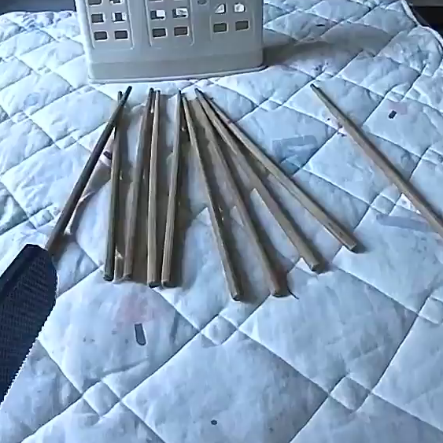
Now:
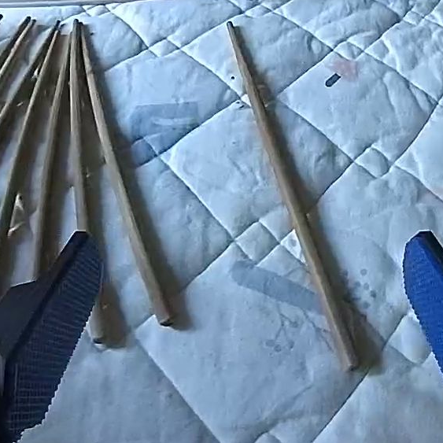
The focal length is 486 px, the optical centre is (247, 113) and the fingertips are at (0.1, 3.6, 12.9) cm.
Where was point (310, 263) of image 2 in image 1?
[421, 208]
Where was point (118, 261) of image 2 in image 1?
[305, 225]
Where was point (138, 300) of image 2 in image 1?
[328, 243]
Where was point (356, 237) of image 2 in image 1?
[438, 193]
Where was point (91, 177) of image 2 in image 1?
[264, 182]
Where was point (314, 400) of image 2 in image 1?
out of view
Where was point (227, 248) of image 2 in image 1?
[368, 209]
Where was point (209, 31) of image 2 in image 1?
[298, 92]
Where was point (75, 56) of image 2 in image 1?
[212, 113]
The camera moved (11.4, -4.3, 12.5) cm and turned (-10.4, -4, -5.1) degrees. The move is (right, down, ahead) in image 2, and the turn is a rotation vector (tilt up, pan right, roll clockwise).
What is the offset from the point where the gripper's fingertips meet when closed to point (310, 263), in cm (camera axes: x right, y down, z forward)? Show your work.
Match in image 1: (421, 208)
Lens distortion: too large to triangulate
Depth ~ 19.7 cm
Right of the camera ~ 2.7 cm
Down from the camera ~ 6.4 cm
From the fingertips = (right, down, depth) - fingertips = (2.7, 6.4, 19.7) - (0.1, 3.6, 12.9) = (2.6, 2.8, 6.8) cm
Would closing now pinch that exact spot? no
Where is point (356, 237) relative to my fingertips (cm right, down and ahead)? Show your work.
Match in image 1: (438, 193)
Lens distortion: too large to triangulate
Depth ~ 20.8 cm
Right of the camera ~ 4.8 cm
Down from the camera ~ 5.5 cm
From the fingertips = (right, down, depth) - fingertips = (4.8, 5.5, 20.8) - (0.1, 3.6, 12.9) = (4.7, 1.9, 7.9) cm
Would closing now pinch that exact spot? no
